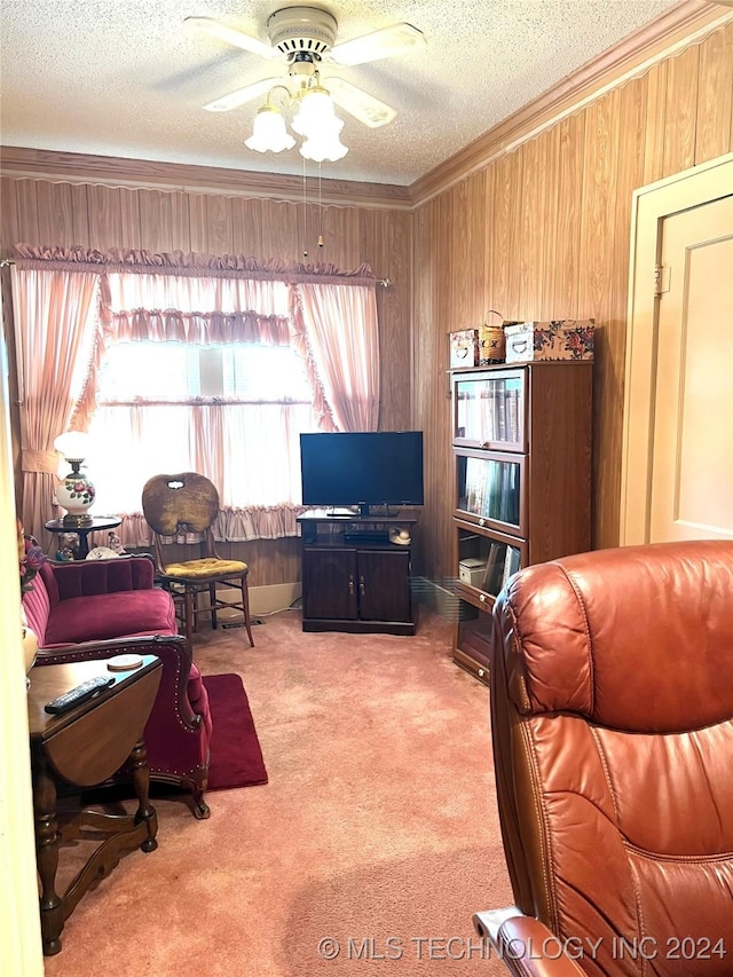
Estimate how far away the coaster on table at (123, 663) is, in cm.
228.5
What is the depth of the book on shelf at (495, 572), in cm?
369.1
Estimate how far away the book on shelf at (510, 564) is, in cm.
349.6
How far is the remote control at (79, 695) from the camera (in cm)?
203.9
